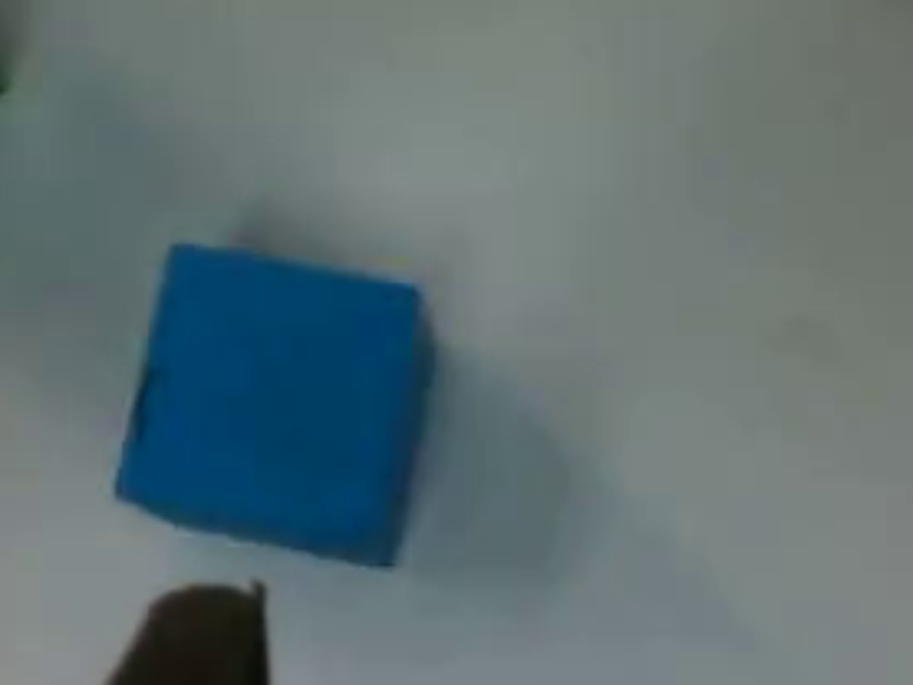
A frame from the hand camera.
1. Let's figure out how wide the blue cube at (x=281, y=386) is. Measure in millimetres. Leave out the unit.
53
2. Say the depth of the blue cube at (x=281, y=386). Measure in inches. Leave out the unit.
14.4
